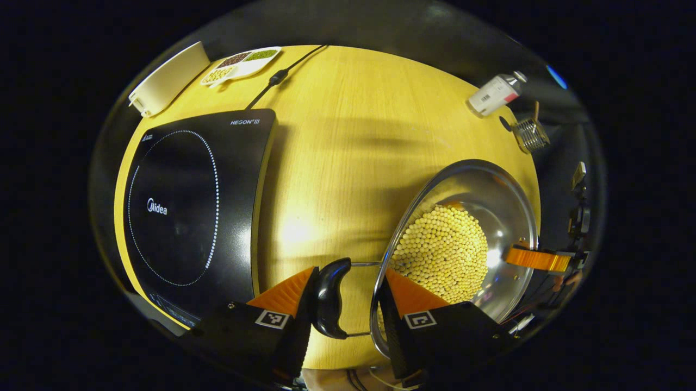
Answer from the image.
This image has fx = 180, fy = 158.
Query: Tell me how far into the scene the spot at pixel <317, 301> sits, measured from the camera. (in cm) Answer in a sentence.
Result: In this image, the depth of the spot at pixel <317, 301> is roughly 10.6 cm.
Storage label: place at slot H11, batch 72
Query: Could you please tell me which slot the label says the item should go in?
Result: Slot H11
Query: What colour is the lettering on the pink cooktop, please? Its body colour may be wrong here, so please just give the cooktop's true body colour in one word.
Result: Black
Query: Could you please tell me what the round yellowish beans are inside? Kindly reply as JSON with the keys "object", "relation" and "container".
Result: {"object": "beans", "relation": "in", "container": "metal pan"}
Query: How far is the pot at <462, 239> located from the spot at pixel <306, 290> (cm)? Answer in a sentence.
Result: Taking depth into account, the pot at <462, 239> and the spot at pixel <306, 290> are 19.7 cm apart.
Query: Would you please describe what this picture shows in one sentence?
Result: A wide-angle view shows a gripper with orange and black fingers at the handle of a metal pan of yellowish round beans, on a wooden table with a black Midea cooktop and a few other items.
Query: Compare the depth of the spot at pixel <418, 95> and the pot at <462, 239>. Which is farther? Answer in a sentence.
Result: Of the spot at pixel <418, 95> and the pot at <462, 239>, the camera is farther from the spot at pixel <418, 95>.
